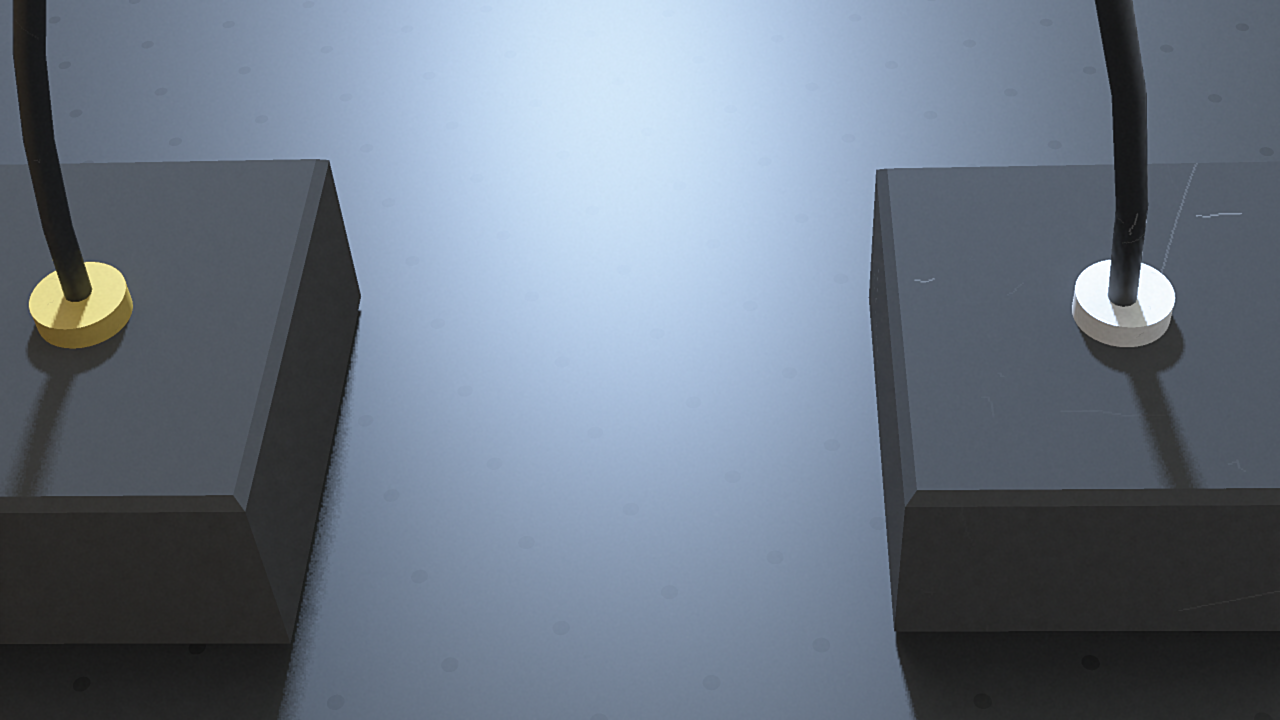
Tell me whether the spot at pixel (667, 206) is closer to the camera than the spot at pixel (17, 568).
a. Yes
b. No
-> b
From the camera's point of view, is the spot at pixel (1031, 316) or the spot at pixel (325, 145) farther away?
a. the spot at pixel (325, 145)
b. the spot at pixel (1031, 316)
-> a
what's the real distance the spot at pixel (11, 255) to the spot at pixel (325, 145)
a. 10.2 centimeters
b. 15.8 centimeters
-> a
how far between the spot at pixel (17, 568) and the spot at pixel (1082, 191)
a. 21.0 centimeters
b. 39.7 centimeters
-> a
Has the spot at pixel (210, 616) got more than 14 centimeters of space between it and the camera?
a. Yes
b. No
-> a
